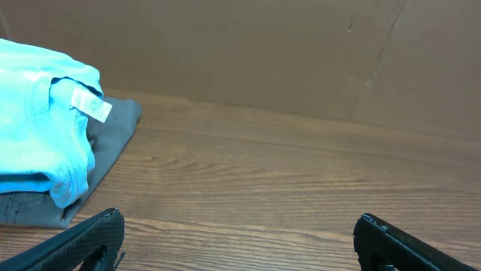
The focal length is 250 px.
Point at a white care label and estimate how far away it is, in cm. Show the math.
Location: (87, 102)
Opposite edges: (84, 113), (95, 95)
Span in pixels = √((95 − 84)² + (113 − 95)²) = 21 px
Physical span ≈ 2.7 cm
Distance = focal length × physical span ÷ span in pixels = 250 × 2.7 ÷ 21 = 32.1 cm
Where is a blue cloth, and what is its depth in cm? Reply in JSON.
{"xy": [47, 162], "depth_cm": 22.9}
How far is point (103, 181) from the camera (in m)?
0.32
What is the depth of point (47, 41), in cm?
52.1
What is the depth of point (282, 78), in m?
0.59
